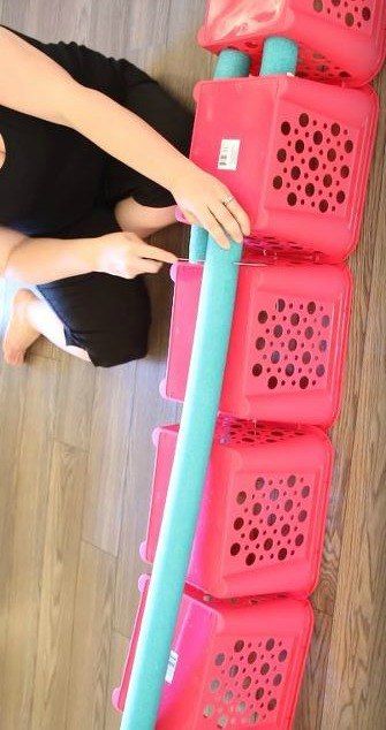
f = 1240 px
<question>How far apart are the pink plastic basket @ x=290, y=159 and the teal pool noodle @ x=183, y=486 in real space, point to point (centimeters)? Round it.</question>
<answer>About 65 cm apart.</answer>
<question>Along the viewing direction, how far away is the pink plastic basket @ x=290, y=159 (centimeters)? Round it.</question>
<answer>The camera is 234 cm from the pink plastic basket @ x=290, y=159.</answer>
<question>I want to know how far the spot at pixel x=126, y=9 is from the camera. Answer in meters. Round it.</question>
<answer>It's 3.13 m away.</answer>
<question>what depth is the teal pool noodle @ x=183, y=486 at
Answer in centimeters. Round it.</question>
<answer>The depth is 236 cm.</answer>
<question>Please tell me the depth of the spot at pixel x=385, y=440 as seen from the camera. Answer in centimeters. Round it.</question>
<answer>Looks like 249 cm.</answer>
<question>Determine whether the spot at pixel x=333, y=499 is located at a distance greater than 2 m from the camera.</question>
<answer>yes</answer>
